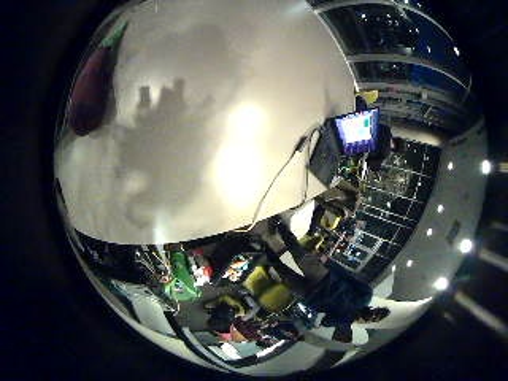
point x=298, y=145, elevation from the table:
0 mm.
